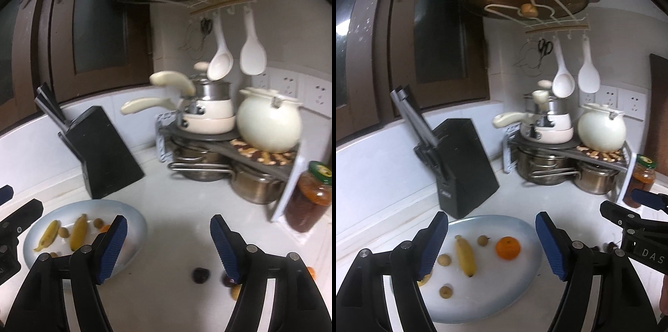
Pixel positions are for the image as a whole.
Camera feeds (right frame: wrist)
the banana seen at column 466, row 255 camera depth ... 10 inches
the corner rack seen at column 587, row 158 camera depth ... 15 inches
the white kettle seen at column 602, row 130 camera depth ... 14 inches
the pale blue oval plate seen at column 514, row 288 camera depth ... 8 inches
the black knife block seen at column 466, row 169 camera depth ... 14 inches
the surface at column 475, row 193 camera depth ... 15 inches
